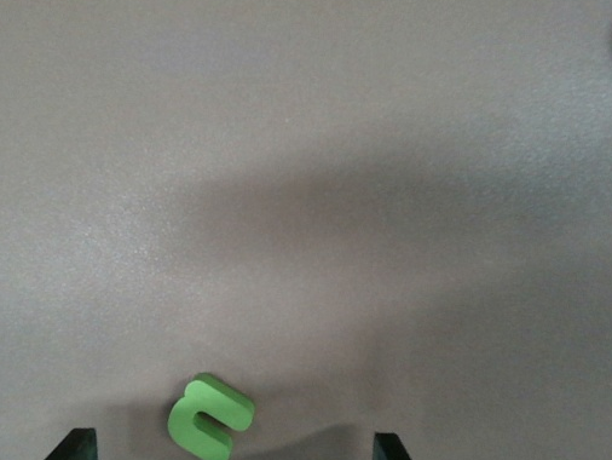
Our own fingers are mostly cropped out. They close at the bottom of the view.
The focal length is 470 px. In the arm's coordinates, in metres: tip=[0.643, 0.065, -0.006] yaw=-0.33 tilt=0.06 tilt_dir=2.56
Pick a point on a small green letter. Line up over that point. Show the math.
Small green letter: pixel (208, 396)
Spot straight below the gripper: (235, 455)
Offset right in the picture ~ -0.007 m
Offset up in the picture ~ 0.025 m
Picture right, in the arm's axes = (cos(yaw), sin(yaw)) = (cos(-0.33), sin(-0.33)) = (0.946, -0.324)
Picture up, in the arm's axes = (-sin(yaw), cos(yaw)) = (0.324, 0.946)
Move = offset right * picture right + offset up * picture up = -0.007 * (0.946, -0.324) + 0.025 * (0.324, 0.946) = (0.001, 0.026) m
Target = tip + move = (0.643, 0.065) + (0.001, 0.026) = (0.644, 0.091) m
Distance to move = sqrt(0.001**2 + 0.026**2) = 0.026 m
Lined up before the move (within 0.02 m)? 0.026 >= 0.02, so no
